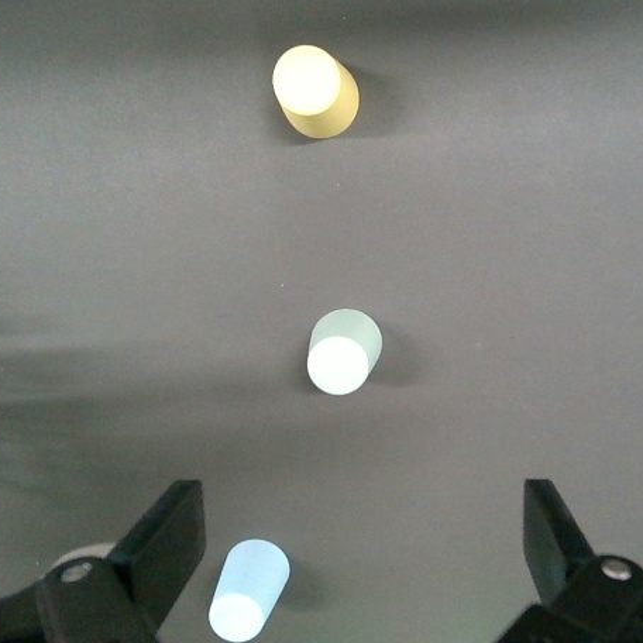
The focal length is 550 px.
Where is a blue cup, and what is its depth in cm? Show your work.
Location: (250, 590)
Edge pixels: (219, 577), (275, 604)
Size in the image = √((275 - 219)² + (604 - 577)²) = 62 px
Actual size ≈ 6.7 cm
Depth = focal length × actual size / size in the image = 550 × 6.7 / 62 = 59.4 cm
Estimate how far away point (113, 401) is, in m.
0.605
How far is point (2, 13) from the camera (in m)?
0.531
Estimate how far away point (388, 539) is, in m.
0.629
